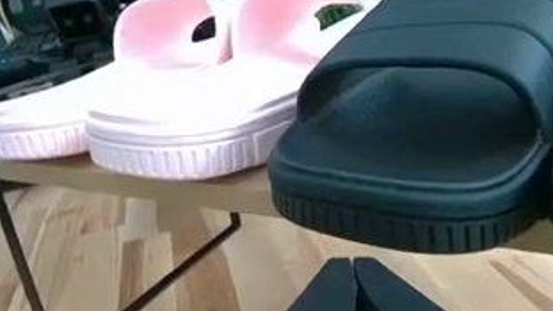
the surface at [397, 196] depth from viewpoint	137 mm
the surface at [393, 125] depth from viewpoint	167 mm
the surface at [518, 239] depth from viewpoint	139 mm
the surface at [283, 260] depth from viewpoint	472 mm
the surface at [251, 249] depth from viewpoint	497 mm
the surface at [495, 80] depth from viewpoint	167 mm
